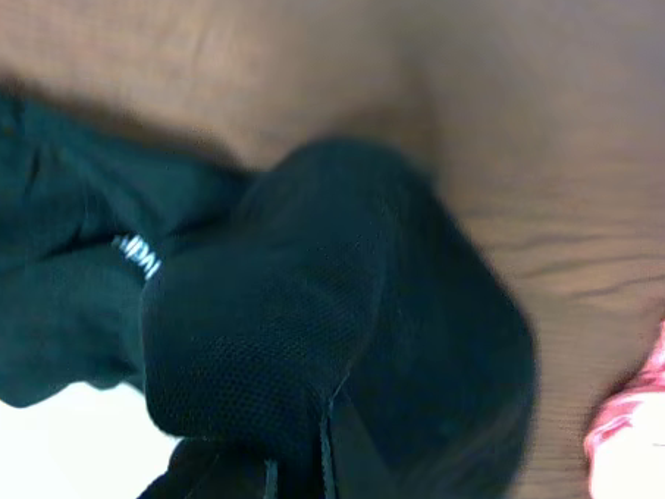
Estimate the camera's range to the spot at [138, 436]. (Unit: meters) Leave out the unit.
0.289
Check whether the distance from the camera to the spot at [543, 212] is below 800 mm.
Yes.
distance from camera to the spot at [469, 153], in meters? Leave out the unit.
0.357
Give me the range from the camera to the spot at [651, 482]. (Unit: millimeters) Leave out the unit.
348
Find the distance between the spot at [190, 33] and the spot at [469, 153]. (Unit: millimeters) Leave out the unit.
213
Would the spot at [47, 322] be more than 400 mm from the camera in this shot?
No.
